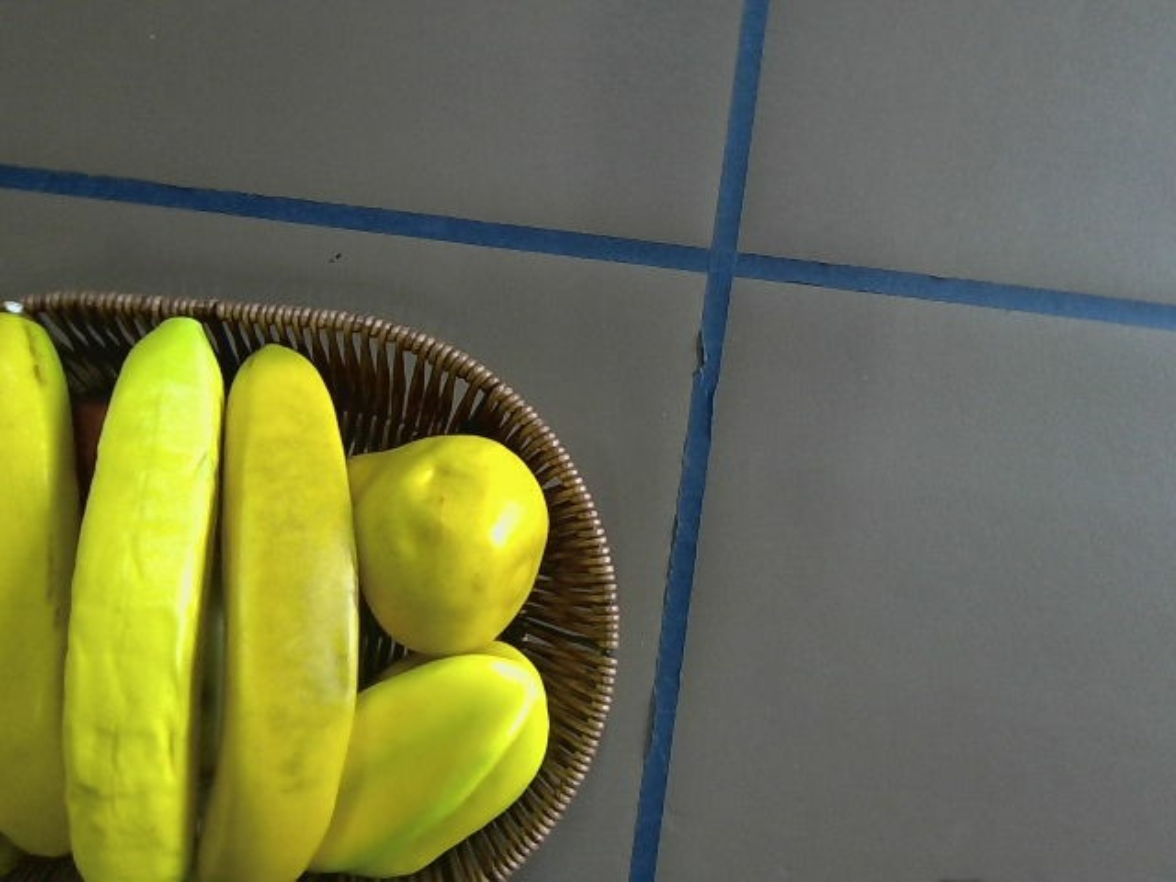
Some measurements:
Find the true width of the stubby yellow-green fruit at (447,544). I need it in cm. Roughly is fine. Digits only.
6
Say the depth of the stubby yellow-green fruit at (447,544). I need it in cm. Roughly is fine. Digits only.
27
